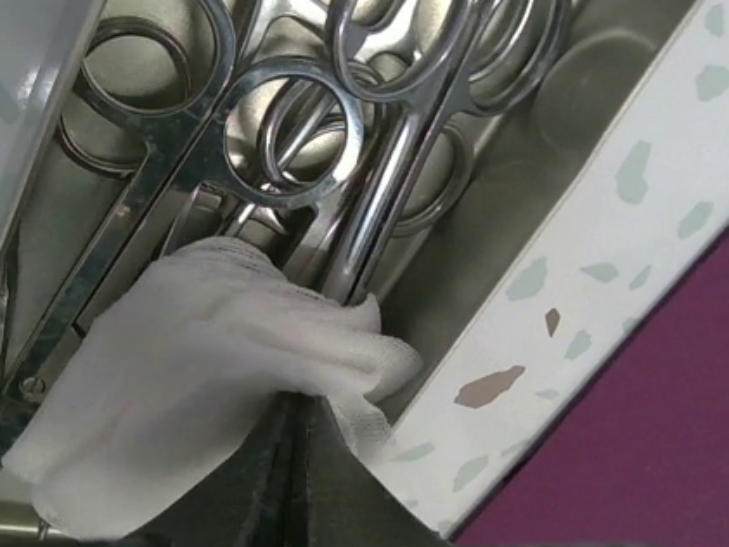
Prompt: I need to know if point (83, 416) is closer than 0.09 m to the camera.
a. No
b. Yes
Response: a

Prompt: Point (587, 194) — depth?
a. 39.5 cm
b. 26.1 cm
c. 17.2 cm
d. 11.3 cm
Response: c

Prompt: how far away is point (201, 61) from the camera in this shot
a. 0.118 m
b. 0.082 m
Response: a

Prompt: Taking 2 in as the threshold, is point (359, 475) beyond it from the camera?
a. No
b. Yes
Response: b

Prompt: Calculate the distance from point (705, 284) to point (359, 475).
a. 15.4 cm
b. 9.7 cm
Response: a

